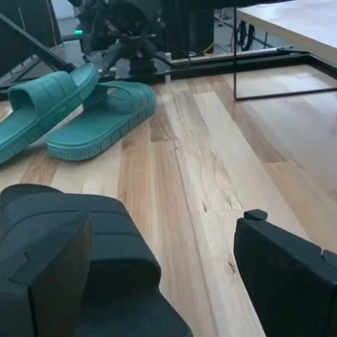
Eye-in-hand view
Operator: Project the fingertip-to-black slides at <116, 241> vector onto the approach axis: how long is it (centimetres)? Roughly is fine. Number only.
Robot: 6
Operator: In the photo, does the black slides at <116, 241> appear to the left of the hand? Yes or no?
Robot: yes
Operator: how far up or down should you move the gripper, in its own frame, to line up on the black slides at <116, 241> (centimetres)? Roughly is fine. Number only. Positive means down.
Robot: 5
